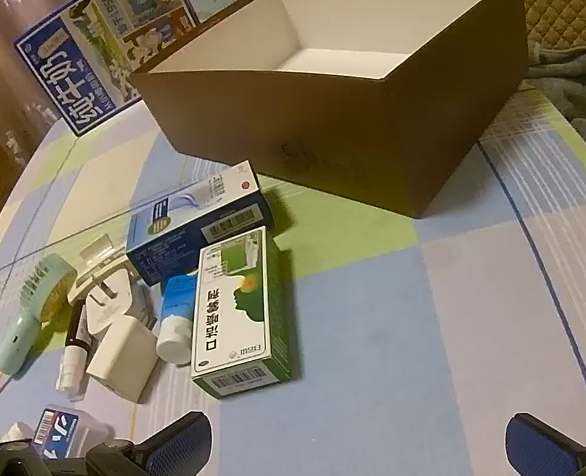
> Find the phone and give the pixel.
No phone in view
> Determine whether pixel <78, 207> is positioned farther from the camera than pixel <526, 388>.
Yes
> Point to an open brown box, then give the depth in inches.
<360, 88>, 10.6in
